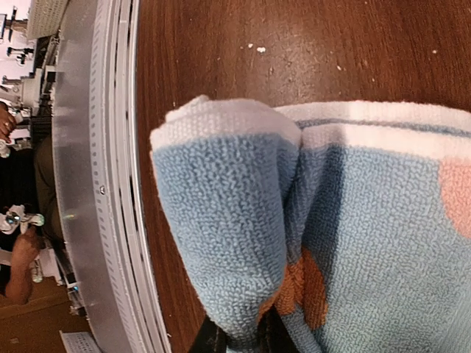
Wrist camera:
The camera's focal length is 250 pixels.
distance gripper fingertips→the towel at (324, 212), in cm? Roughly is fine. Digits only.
5

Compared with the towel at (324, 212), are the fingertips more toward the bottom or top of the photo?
bottom

